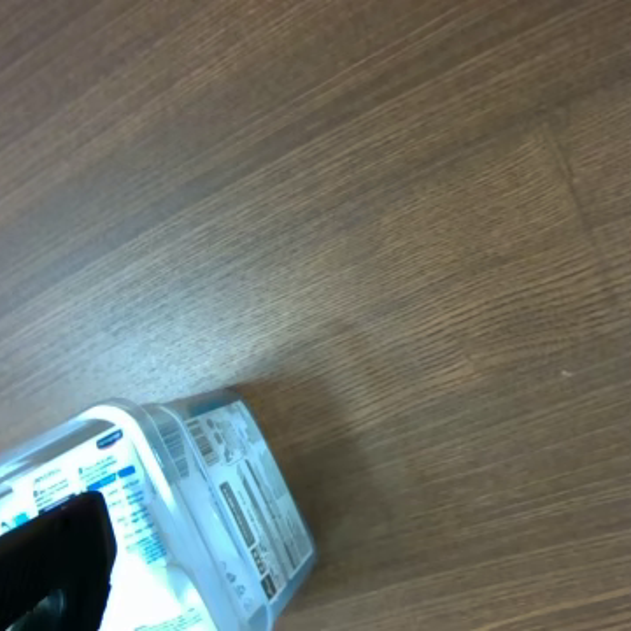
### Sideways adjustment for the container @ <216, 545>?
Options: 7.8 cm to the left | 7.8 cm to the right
7.8 cm to the left

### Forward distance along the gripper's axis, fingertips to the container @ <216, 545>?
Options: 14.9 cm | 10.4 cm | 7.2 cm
10.4 cm

